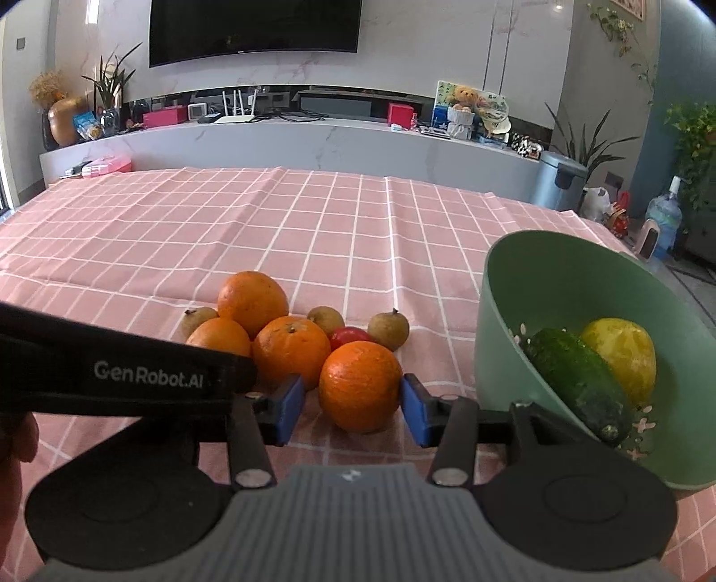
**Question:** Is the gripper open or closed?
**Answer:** Partly open, around an orange fruit.

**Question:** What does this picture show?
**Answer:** A black gripper is around an orange fruit on a table with a pink checked cloth, with more fruit behind it and a green bowl holding a dark green item and a yellow one on the right.

**Question:** Which is the far one, the grey counter at (313, 143) or the yellow fruit at (622, 354)?
**Answer:** Seen from the camera, of the grey counter at (313, 143) and the yellow fruit at (622, 354) the further one is the grey counter.

**Question:** Tell me the distance from the viewpoint to the point at (260, 107).
**Answer:** The distance from the camera to the point at (260, 107) comes out to 1.564 m.

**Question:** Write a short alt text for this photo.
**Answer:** A gripper at an orange fruit beside a green bowl on a pink checked tablecloth.

**Question:** Which lies at a shorter distance from the camera: the tilted green bowl at (506, 358) or the point at (351, 422)?
**Answer:** In this photo, of the tilted green bowl at (506, 358) and the point at (351, 422), the one closer to the camera is the tilted green bowl at (506, 358).

